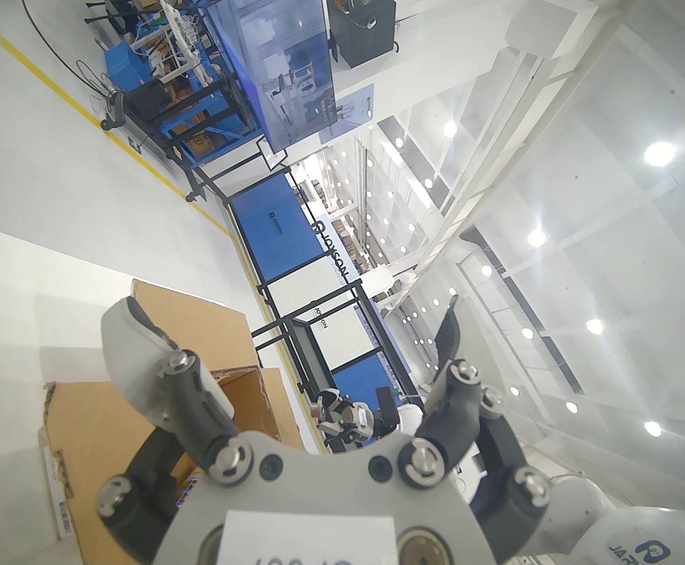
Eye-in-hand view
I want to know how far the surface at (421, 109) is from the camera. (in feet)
About 14.9 ft
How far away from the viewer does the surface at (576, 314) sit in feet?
About 14.2 ft
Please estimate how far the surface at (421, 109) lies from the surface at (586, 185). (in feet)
About 9.8 ft
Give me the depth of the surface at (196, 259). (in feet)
About 7.3 ft
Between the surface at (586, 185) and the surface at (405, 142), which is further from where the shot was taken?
The surface at (405, 142)
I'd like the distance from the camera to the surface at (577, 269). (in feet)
About 13.5 ft
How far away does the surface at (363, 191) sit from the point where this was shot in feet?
About 18.2 ft
